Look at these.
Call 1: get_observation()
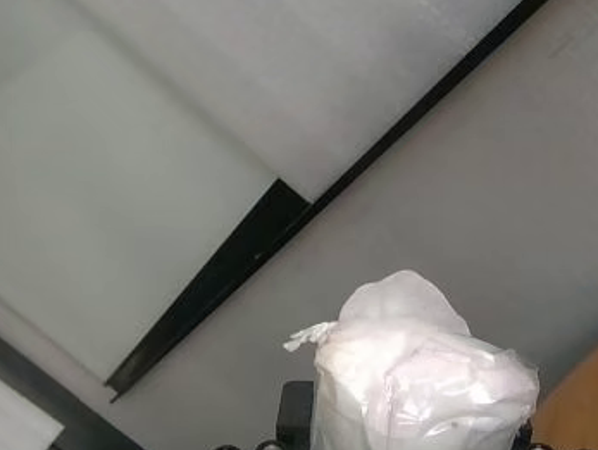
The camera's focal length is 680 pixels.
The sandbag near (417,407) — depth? 13.0 centimeters
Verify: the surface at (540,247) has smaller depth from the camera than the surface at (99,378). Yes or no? Yes
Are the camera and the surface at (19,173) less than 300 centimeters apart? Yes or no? Yes
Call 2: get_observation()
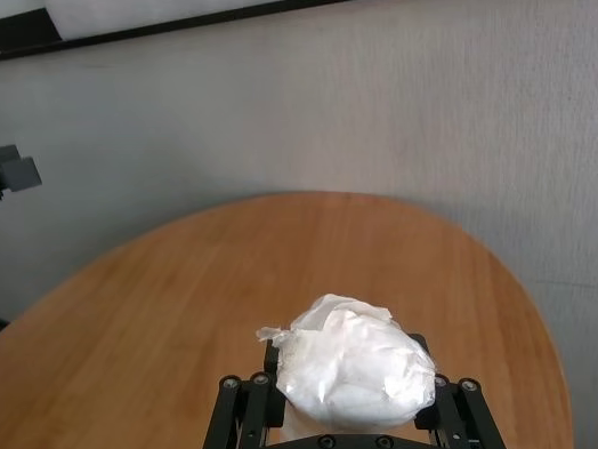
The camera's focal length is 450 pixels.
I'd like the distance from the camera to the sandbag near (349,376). 13.0 centimeters
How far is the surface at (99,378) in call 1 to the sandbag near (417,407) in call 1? 189.7 centimeters
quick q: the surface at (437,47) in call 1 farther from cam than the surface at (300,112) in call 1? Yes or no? No
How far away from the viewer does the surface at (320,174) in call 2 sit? 61.5 centimeters
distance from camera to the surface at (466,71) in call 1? 48.4 centimeters
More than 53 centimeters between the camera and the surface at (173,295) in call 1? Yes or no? Yes
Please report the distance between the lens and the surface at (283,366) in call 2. 14.3 centimeters
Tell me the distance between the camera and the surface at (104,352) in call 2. 47.0 centimeters
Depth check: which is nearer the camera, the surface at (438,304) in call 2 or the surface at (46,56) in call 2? The surface at (438,304) in call 2
